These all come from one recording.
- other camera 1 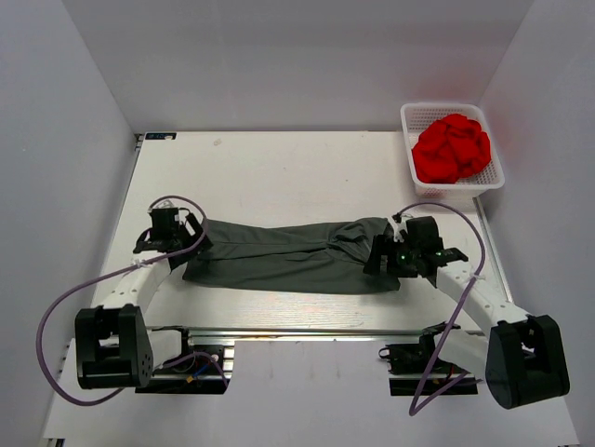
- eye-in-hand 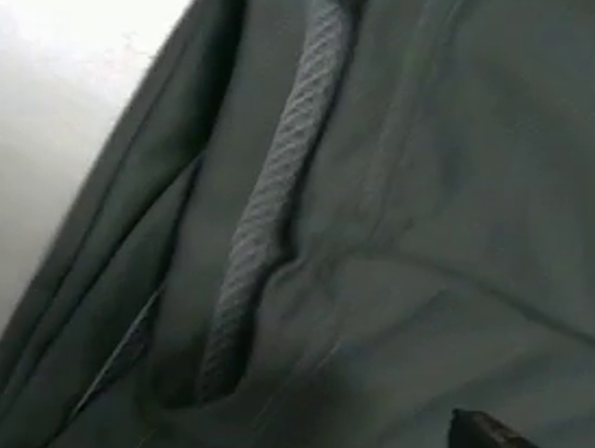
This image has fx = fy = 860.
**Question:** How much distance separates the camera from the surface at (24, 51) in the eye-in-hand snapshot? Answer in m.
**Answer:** About 0.166 m.

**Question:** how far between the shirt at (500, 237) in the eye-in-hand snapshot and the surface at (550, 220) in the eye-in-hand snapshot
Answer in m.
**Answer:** About 0.014 m.

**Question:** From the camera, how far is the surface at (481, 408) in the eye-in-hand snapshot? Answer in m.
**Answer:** About 0.213 m.

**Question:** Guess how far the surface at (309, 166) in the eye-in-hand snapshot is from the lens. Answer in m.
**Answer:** About 0.188 m.

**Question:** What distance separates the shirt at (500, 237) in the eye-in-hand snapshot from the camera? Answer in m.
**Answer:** About 0.206 m.

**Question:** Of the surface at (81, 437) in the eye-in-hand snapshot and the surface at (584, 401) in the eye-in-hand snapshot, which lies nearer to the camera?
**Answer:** The surface at (81, 437) in the eye-in-hand snapshot.

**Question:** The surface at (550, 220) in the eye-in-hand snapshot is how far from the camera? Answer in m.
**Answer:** About 0.210 m.

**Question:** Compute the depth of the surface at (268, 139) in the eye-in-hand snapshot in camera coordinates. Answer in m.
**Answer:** About 0.183 m.

